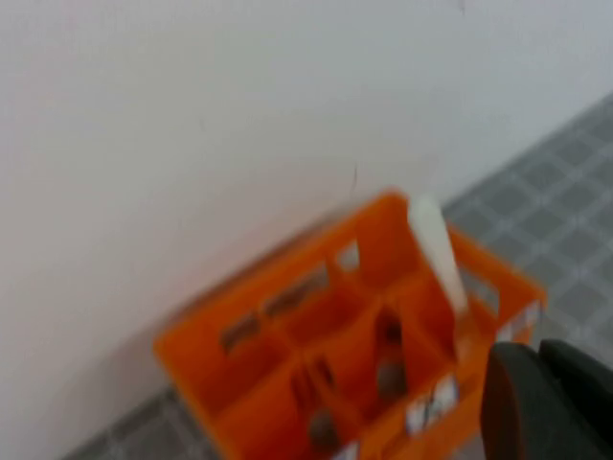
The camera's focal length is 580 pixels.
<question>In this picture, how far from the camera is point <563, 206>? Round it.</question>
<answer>0.55 metres.</answer>
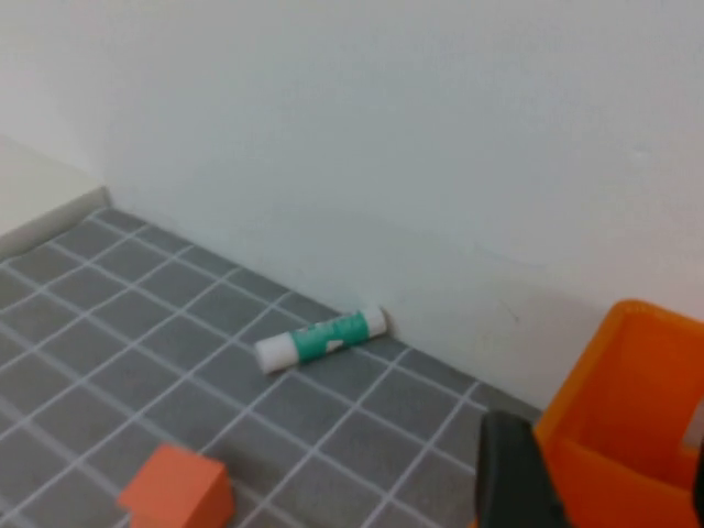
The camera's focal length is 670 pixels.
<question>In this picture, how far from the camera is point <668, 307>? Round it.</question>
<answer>0.29 metres.</answer>
